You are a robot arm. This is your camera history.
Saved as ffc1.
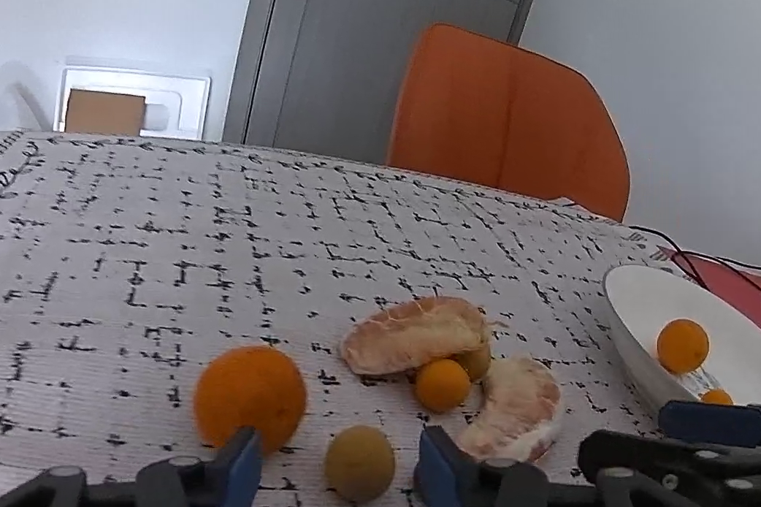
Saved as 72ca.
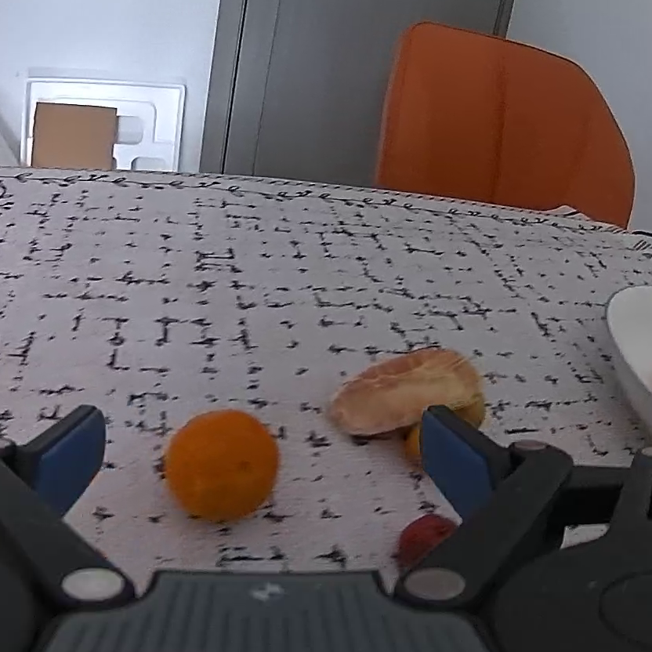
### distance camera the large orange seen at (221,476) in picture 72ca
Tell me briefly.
That's 190 millimetres.

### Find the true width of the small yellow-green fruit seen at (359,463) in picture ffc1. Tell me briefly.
About 26 millimetres across.

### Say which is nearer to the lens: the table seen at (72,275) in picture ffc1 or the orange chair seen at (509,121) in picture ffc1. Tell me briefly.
The table, it seems.

